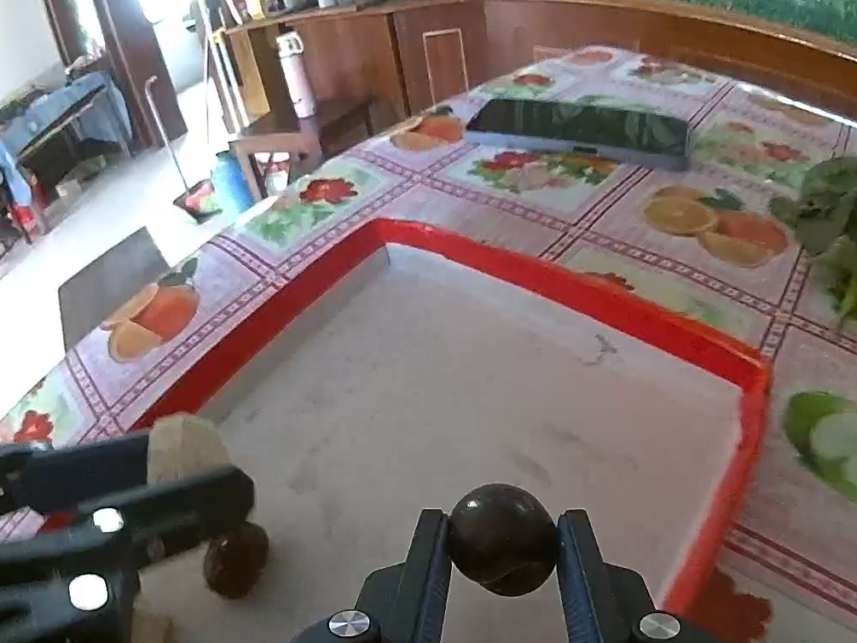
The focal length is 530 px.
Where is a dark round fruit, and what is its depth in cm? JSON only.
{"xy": [502, 535], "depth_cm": 10.9}
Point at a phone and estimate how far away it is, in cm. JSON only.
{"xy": [621, 135], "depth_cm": 33.4}
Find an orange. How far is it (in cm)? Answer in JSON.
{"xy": [678, 216], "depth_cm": 28.2}
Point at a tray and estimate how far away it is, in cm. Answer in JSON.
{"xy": [422, 366], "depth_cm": 21.9}
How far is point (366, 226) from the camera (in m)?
0.244
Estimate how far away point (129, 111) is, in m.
2.512
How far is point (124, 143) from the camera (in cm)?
265.3
